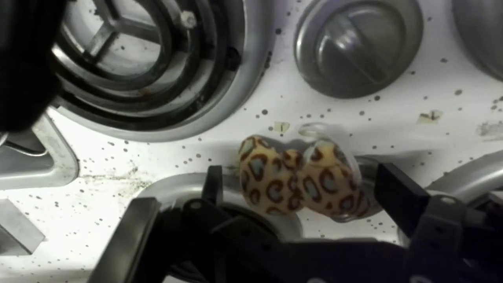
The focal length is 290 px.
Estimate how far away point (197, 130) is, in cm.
15.6
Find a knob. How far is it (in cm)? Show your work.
Location: (357, 47)
Edge pixels: (294, 49), (418, 49)
Size in the image = 418 - 294 = 124 px
Physical size ≈ 5.1 cm
Distance = focal length × physical size / size in the image = 290 × 5.1 / 124 = 11.9 cm
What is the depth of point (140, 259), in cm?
8.3
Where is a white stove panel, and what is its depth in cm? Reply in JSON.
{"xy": [165, 157], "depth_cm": 18.3}
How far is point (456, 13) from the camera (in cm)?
11.0
